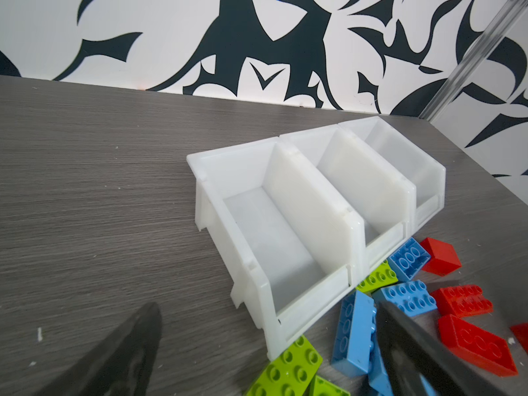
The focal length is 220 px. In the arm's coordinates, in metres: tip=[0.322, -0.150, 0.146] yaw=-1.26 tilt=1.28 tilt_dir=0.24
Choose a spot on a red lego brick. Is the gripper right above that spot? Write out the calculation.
Red lego brick: pixel (476, 345)
Spot straight below the gripper: (224, 375)
Error right in the picture ≈ 0.262 m
Error up in the picture ≈ 0.026 m
Picture right, in the arm's axes = (cos(yaw), sin(yaw)) = (cos(-1.26), sin(-1.26)) = (0.306, -0.952)
Picture up, in the arm's axes = (-sin(yaw), cos(yaw)) = (0.952, 0.306)
Move = error right × picture right + error up × picture up = 0.262 × (0.306, -0.952) + 0.026 × (0.952, 0.306) = (0.105, -0.241) m
Goal = tip + move = (0.322, -0.150) + (0.105, -0.241) = (0.427, -0.391) m
Distance to move = √(0.105² + (-0.241)²) = 0.263 m
Lined up (within 0.02 m)? 0.263 ≥ 0.02, so no
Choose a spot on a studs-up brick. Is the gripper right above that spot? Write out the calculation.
Studs-up brick: pixel (287, 374)
Spot straight below the gripper: (224, 375)
Error right in the picture ≈ 0.049 m
Error up in the picture ≈ -0.001 m
Picture right, in the arm's axes = (cos(yaw), sin(yaw)) = (cos(-1.26), sin(-1.26)) = (0.306, -0.952)
Picture up, in the arm's axes = (-sin(yaw), cos(yaw)) = (0.952, 0.306)
Move = error right × picture right + error up × picture up = 0.049 × (0.306, -0.952) + (-0.001) × (0.952, 0.306) = (0.014, -0.047) m
Goal = tip + move = (0.322, -0.150) + (0.014, -0.047) = (0.336, -0.197) m
Distance to move = √(0.014² + (-0.047)²) = 0.049 m
Lined up (within 0.02 m)? 0.049 ≥ 0.02, so no
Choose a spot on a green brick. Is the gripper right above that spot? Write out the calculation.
Green brick: pixel (381, 278)
Spot straight below the gripper: (224, 375)
Error right in the picture ≈ 0.175 m
Error up in the picture ≈ 0.089 m
Picture right, in the arm's axes = (cos(yaw), sin(yaw)) = (cos(-1.26), sin(-1.26)) = (0.306, -0.952)
Picture up, in the arm's axes = (-sin(yaw), cos(yaw)) = (0.952, 0.306)
Move = error right × picture right + error up × picture up = 0.175 × (0.306, -0.952) + 0.089 × (0.952, 0.306) = (0.138, -0.139) m
Goal = tip + move = (0.322, -0.150) + (0.138, -0.139) = (0.460, -0.289) m
Distance to move = √(0.138² + (-0.139)²) = 0.196 m
Lined up (within 0.02 m)? 0.196 ≥ 0.02, so no
